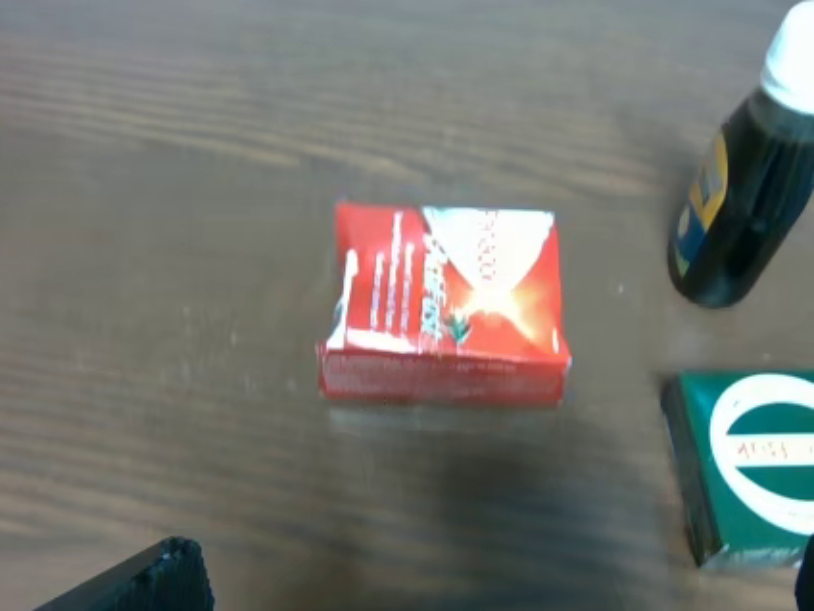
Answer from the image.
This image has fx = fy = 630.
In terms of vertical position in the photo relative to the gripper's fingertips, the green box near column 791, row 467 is further up.
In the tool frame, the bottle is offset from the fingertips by 9.5 cm right, 3.5 cm up and 15.0 cm forward.
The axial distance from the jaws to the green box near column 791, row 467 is 9.1 cm.
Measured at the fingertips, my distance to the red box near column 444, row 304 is 13.0 cm.
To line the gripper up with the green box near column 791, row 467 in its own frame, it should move 9.8 cm right and 5.0 cm down.
